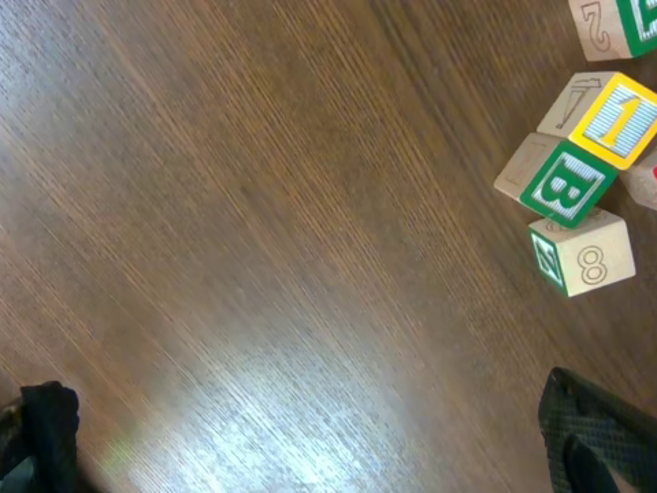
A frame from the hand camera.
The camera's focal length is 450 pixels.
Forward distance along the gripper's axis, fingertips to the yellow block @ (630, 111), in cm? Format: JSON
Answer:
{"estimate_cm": 11.3}
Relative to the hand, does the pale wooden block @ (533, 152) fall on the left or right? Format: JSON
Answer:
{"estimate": "right"}
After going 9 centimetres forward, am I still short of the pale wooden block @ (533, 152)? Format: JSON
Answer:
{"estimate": true}
